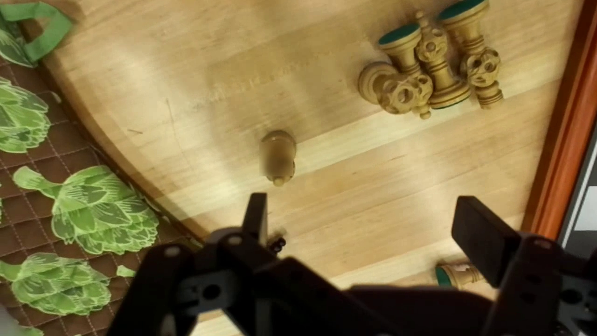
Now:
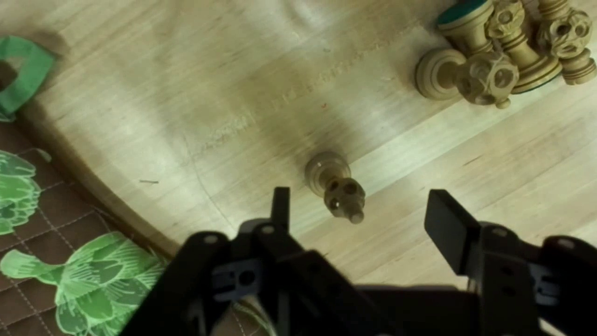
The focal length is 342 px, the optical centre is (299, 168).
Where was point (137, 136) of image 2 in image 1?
[130, 94]
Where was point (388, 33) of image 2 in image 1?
[340, 43]
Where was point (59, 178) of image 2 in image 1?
[66, 117]
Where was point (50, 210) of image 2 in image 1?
[56, 140]
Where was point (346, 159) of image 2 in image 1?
[295, 139]
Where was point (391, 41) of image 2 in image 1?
[342, 50]
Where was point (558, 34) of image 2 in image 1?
[473, 67]
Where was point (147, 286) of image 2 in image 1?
[124, 212]
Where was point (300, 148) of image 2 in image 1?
[259, 124]
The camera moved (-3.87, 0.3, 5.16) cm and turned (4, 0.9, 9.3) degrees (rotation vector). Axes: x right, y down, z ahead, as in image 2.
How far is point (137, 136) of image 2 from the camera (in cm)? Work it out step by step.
Match in image 1: (130, 94)
Lens distortion: small
With the camera's turn undone = (130, 94) rotated by (-4, -0.9, -9.3) degrees = (117, 147)
Shift in x = 117 − 137 = -20 px
Pixels from centre = 117 − 299 = -182 px
Depth = (focal length × move right − pixels from centre × move ahead) ÷ shift = (342 × (-3.87) − (-182) × 5.16) ÷ (-20) = (-1323.54 − (-939.12)) ÷ (-20) = -384.42 ÷ (-20) = 19.2 cm
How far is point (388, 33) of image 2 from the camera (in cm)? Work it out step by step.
Match in image 1: (340, 43)
Lens distortion: small
With the camera's turn undone = (340, 43) rotated by (-4, -0.9, -9.3) degrees = (315, 65)
Shift in x = 315 − 388 = -73 px
Pixels from centre = 315 − 299 = 16 px
Depth = (focal length × move right − pixels from centre × move ahead) ÷ shift = (342 × (-3.87) − 16 × 5.16) ÷ (-73) = (-1323.54 − 82.56) ÷ (-73) = -1406.1 ÷ (-73) = 19.3 cm
